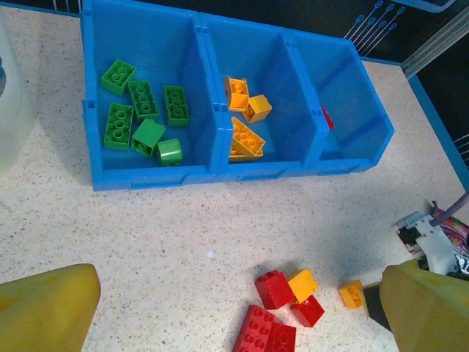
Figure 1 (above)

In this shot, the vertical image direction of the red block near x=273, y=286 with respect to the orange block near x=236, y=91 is down.
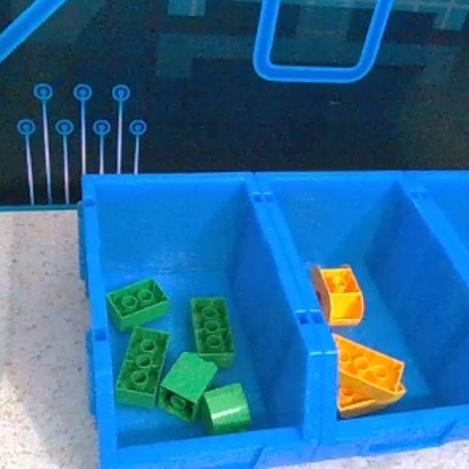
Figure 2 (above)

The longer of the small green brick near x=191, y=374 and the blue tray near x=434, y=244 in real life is the blue tray.
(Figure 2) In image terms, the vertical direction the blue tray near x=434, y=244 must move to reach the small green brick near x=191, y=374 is down.
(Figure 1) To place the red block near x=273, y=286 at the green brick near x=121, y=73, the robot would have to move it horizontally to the left in the image.
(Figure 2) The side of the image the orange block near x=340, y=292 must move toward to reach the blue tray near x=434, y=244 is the right.
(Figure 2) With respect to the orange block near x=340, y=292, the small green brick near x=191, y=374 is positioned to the left in the frame.
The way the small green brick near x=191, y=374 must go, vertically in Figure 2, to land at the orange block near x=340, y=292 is up.
